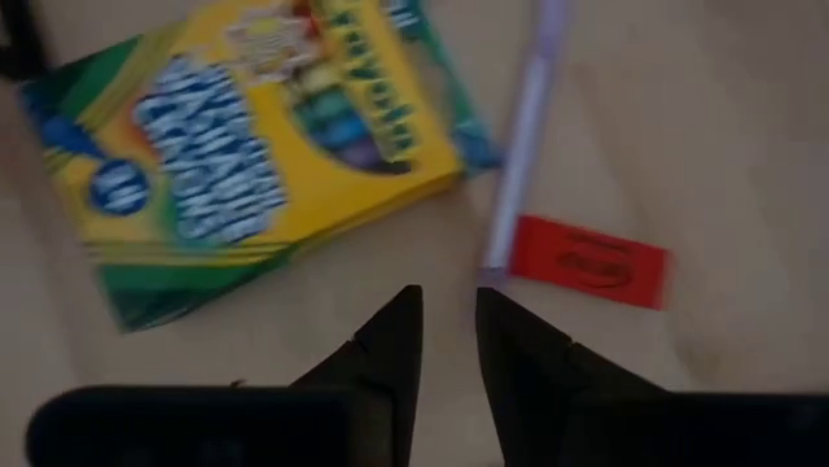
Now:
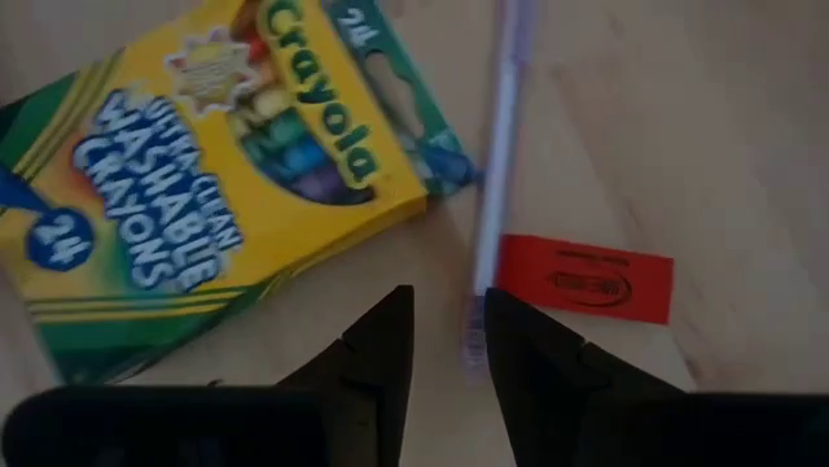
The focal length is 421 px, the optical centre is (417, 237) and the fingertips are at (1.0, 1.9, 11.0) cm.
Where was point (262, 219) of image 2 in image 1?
[305, 182]
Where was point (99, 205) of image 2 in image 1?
[154, 159]
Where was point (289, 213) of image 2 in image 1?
[329, 179]
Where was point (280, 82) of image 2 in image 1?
[328, 59]
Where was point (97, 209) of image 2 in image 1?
[153, 163]
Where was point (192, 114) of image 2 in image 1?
[246, 82]
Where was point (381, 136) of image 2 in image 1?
[422, 114]
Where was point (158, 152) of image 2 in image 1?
[213, 114]
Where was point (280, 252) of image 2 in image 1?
[320, 214]
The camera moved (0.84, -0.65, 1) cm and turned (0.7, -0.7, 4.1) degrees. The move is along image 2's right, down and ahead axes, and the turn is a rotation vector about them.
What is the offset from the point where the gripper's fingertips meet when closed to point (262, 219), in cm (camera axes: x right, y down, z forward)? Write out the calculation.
In image 1: (305, 182)
Lens distortion: small
Corrected for the turn = (305, 182) rotated by (-0.7, 0.7, -4.1) degrees = (307, 195)
Parallax in x = 307 - 262 = 45 px
Pixels from centre = 307 - 417 = -110 px
Depth = (focal length * move right - pixels from centre * move ahead) / parallax = (421 * 0.84 - (-110) * 1) / 45 = (353.64 - (-110)) / 45 = 463.64 / 45 = 10.3 cm
Right of the camera = (x - centre x) * depth / focal length = (262 - 417) * 10.3 / 421 = -3.8 cm
Down from the camera = (y - centre y) * depth / focal length = (219 - 237) * 10.3 / 421 = -0.4 cm
From the fingertips = (right, down, depth) - fingertips = (-3.8, -0.4, 10.3) - (1.0, 1.9, 11.0) = (-4.8, -2.3, -0.7) cm
Would the fingertips close on that exact spot? no
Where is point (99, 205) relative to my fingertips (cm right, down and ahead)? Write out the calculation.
In image 1: (154, 159)
Lens distortion: small
Corrected for the turn = (154, 159) rotated by (-0.7, 0.7, -4.1) degrees = (157, 183)
Parallax in x = 157 - 99 = 58 px
Pixels from centre = 157 - 417 = -260 px
Depth = (focal length * move right - pixels from centre * move ahead) / parallax = (421 * 0.84 - (-260) * 1) / 58 = (353.64 - (-260)) / 58 = 613.64 / 58 = 10.6 cm
Right of the camera = (x - centre x) * depth / focal length = (99 - 417) * 10.6 / 421 = -8.0 cm
Down from the camera = (y - centre y) * depth / focal length = (205 - 237) * 10.6 / 421 = -0.8 cm
From the fingertips = (right, down, depth) - fingertips = (-8.0, -0.8, 10.6) - (1.0, 1.9, 11.0) = (-9.0, -2.7, -0.4) cm
Would the fingertips close on that exact spot? no
